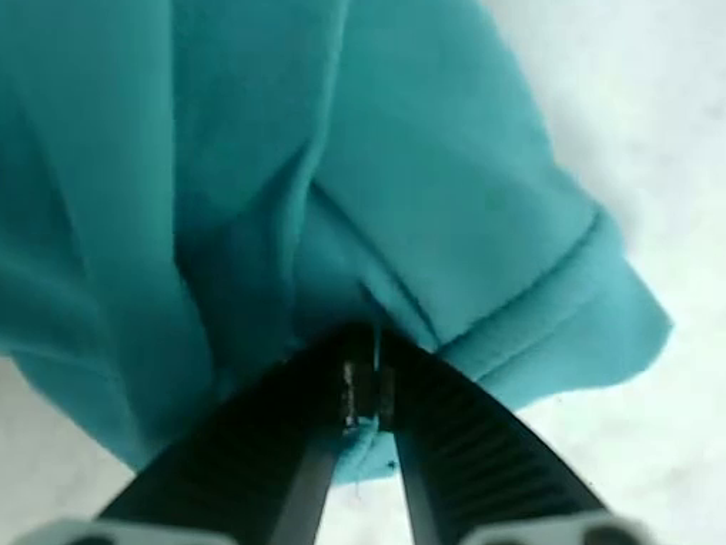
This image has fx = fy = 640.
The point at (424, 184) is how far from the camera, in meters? 0.12 m
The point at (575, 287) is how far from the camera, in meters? 0.12 m
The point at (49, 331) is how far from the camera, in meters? 0.13 m
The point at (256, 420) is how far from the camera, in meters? 0.11 m
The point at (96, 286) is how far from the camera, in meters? 0.12 m
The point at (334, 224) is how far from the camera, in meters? 0.12 m
